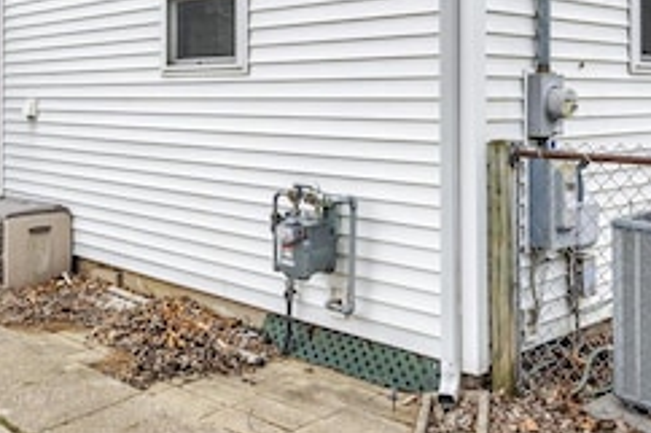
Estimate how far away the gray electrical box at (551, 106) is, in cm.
408.6
